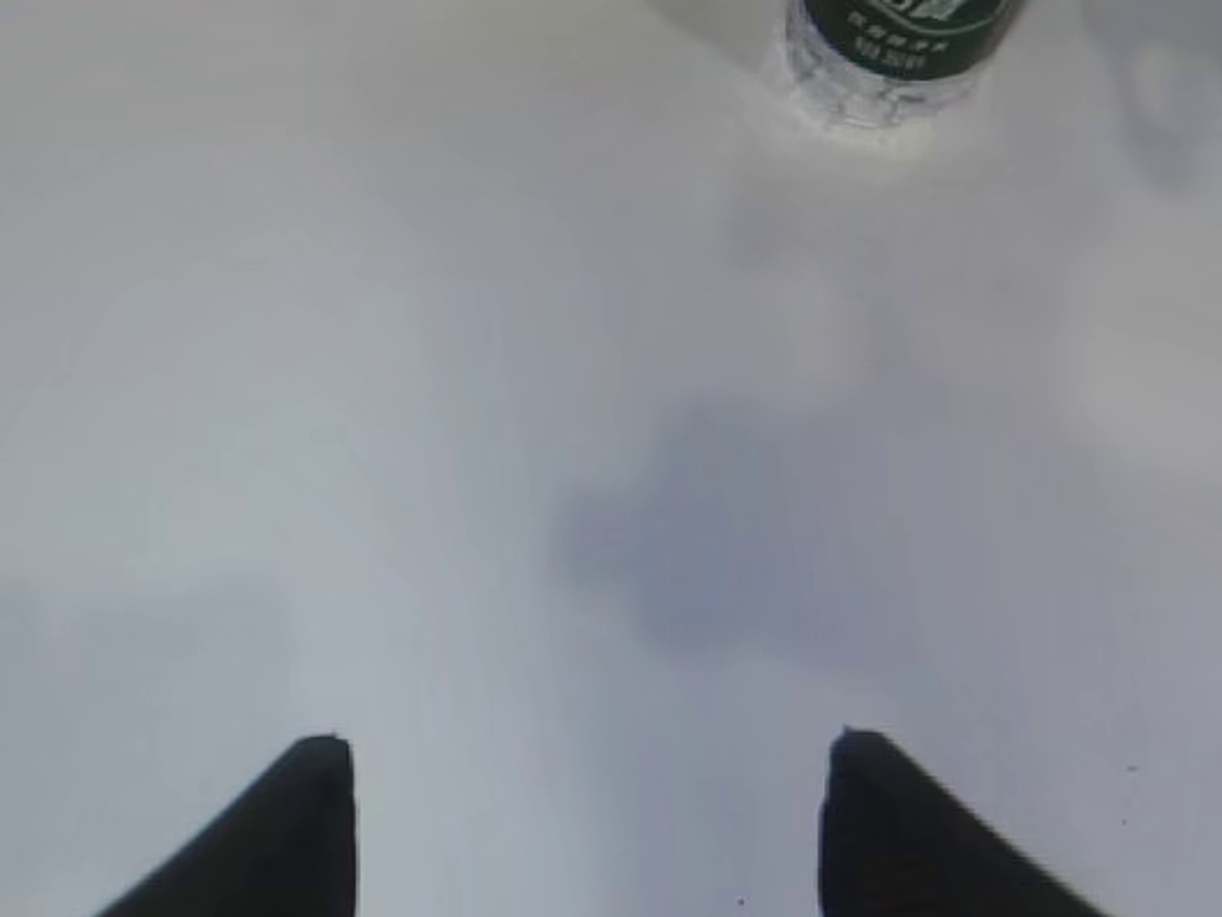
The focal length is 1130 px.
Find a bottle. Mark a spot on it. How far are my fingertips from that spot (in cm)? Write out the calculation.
Where the fingertips would meet: at (590, 816), depth ~ 12.0 cm
Bottle: at (878, 63), depth ~ 29.9 cm
Forward = object depth - fingertip depth = 29.9 - 12.0 = 17.9 cm
Right of the fingertips ~ 7.9 cm
Down from the fingertips ~ -15.0 cm
Distance = sqrt(forward**2 + right**2 + down**2) = sqrt(17.9**2 + 7.9**2 + (-15.0)**2) = 24.7 cm
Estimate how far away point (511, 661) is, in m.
0.291
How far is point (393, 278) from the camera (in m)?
0.313
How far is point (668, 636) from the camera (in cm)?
29.4
